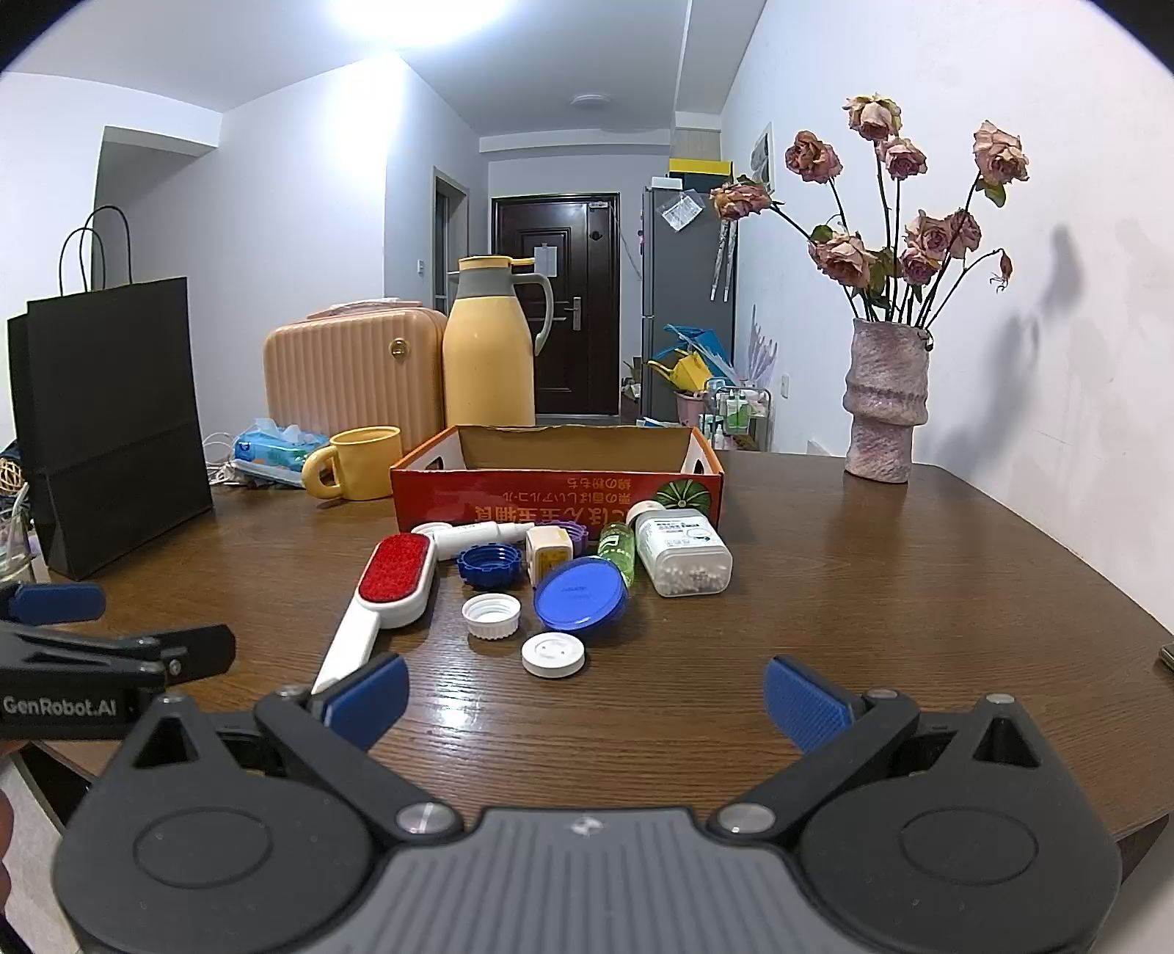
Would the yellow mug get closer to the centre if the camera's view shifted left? yes
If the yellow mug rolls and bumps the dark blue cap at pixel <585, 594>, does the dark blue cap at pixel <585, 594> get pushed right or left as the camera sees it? right
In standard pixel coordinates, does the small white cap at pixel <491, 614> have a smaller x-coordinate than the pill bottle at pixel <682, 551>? yes
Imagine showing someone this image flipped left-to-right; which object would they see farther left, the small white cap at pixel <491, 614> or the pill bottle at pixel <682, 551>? the pill bottle
